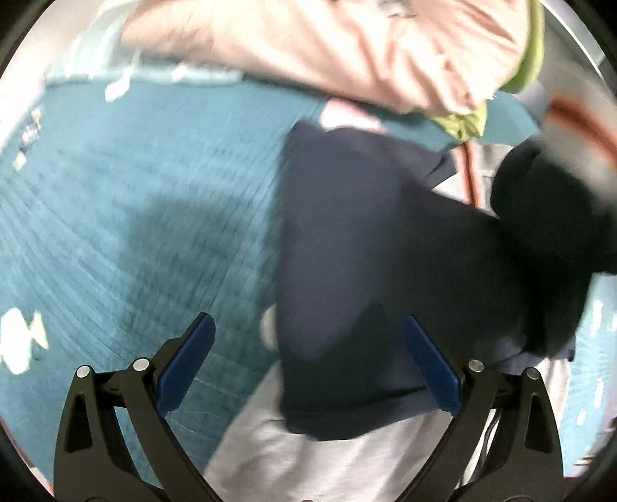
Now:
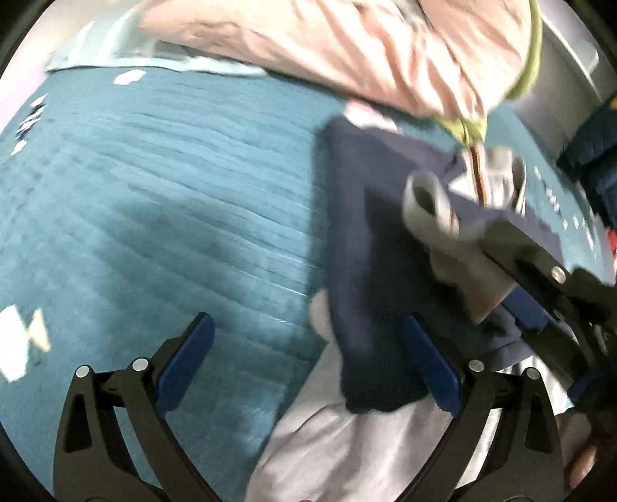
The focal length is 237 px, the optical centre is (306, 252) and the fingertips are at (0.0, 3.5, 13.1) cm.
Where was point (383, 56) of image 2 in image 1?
[355, 50]
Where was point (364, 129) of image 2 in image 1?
[332, 130]
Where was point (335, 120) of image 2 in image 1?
[299, 123]
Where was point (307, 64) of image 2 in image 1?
[278, 66]
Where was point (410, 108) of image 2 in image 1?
[392, 105]
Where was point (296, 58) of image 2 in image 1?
[267, 61]
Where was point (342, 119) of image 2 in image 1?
[310, 121]
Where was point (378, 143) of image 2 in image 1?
[348, 144]
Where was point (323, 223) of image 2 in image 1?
[282, 235]
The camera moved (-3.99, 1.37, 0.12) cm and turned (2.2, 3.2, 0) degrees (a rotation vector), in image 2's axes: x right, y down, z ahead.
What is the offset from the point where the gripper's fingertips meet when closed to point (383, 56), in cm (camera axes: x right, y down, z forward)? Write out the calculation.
Match in image 1: (355, 50)
Lens distortion: too large to triangulate
Estimated depth ≈ 16.8 cm
Right of the camera ≈ 7.8 cm
Down from the camera ≈ -19.8 cm
From the fingertips = (right, down, depth) - fingertips = (7.8, -19.8, 16.8) - (0.0, 3.5, 13.1) = (7.8, -23.3, 3.7) cm
Would closing now pinch that exact spot? no
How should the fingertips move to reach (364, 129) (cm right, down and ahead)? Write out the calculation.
Match in image 1: (332, 130)
Lens distortion: too large to triangulate
Estimated depth ≈ 19.9 cm
Right of the camera ≈ 5.5 cm
Down from the camera ≈ -11.7 cm
From the fingertips = (right, down, depth) - fingertips = (5.5, -11.7, 19.9) - (0.0, 3.5, 13.1) = (5.5, -15.2, 6.8) cm
Would closing now pinch that exact spot? no
